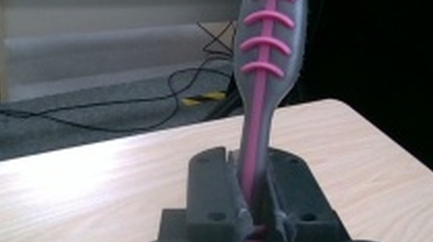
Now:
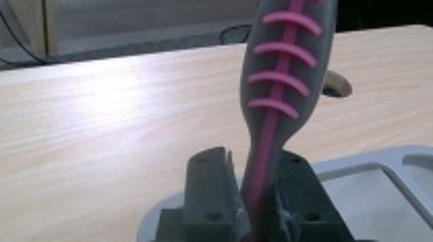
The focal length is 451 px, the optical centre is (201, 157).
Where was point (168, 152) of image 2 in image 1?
[114, 237]
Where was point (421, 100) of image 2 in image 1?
[326, 173]
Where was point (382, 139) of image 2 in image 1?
hidden
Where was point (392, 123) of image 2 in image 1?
hidden
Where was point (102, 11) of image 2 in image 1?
[53, 58]
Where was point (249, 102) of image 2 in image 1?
on the gripper
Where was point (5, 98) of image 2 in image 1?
out of view
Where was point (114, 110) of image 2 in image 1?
[67, 200]
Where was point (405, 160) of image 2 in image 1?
out of view
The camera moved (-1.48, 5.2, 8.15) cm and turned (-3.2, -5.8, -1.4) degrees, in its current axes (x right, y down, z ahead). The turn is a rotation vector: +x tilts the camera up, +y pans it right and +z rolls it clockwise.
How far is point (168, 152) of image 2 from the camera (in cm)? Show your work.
Match in image 1: (114, 237)
Lens distortion: small
Corrected for the turn = (114, 237) rotated by (3.2, 5.8, 1.4) degrees = (160, 209)
Parallax in y = 209 - 152 = 57 px
Pixels from centre = 209 - 157 = 52 px
Depth = (focal length × move down - pixels from centre × move ahead) / parallax = (451 × 5.2 - 52 × 8.15) / 57 = (2345.2 - 423.8) / 57 = 1921.4 / 57 = 33.7 cm
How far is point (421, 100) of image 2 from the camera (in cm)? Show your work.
Match in image 1: (326, 173)
Lens distortion: small
Corrected for the turn = (326, 173) rotated by (3.2, 5.8, 1.4) degrees = (377, 152)
Parallax in y = 152 - 100 = 52 px
Pixels from centre = 152 - 157 = -5 px
Depth = (focal length × move down - pixels from centre × move ahead) / parallax = (451 × 5.2 - (-5) × 8.15) / 52 = (2345.2 - (-40.75)) / 52 = 2385.95 / 52 = 45.9 cm
